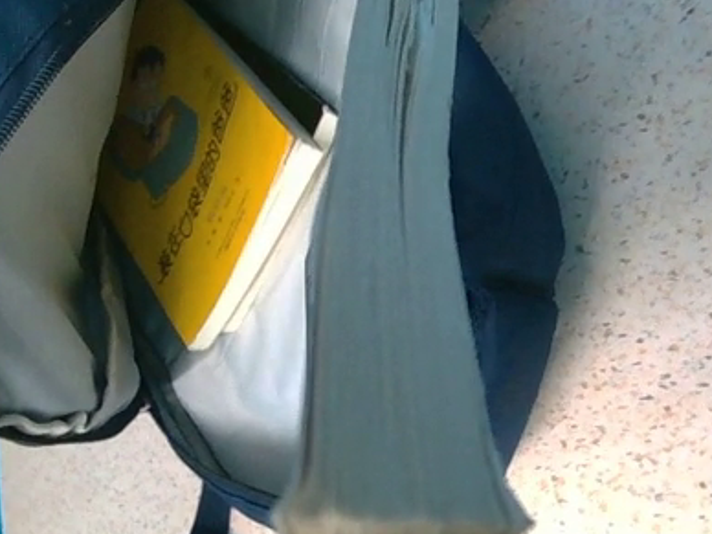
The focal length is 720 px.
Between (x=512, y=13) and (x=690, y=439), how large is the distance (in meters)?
0.210

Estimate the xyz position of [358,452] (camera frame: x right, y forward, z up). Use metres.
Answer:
(0.000, 0.052, -0.014)

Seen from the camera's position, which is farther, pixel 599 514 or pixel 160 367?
pixel 160 367

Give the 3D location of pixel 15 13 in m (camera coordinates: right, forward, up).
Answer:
(-0.090, 0.194, 0.067)

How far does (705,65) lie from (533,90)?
0.255 ft

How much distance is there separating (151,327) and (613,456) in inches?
10.27

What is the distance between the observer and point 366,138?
68mm

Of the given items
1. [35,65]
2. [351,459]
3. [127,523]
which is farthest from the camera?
[127,523]

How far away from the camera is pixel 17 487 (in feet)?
2.411

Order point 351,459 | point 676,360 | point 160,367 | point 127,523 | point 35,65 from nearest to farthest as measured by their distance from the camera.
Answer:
point 351,459, point 35,65, point 676,360, point 160,367, point 127,523

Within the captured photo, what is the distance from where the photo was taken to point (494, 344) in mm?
251

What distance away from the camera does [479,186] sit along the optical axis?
263 mm

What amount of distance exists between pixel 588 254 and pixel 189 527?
34.6cm

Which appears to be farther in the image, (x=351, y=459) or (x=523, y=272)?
(x=523, y=272)

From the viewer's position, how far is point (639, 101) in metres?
0.295

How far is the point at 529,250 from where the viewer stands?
27.4cm

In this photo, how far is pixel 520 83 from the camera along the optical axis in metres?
0.339

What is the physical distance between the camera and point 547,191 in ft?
0.936

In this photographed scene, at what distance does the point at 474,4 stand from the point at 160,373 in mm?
258

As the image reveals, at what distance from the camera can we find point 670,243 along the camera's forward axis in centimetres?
27.8

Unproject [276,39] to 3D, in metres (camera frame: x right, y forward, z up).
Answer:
(-0.040, 0.365, 0.113)

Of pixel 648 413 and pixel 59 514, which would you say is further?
pixel 59 514
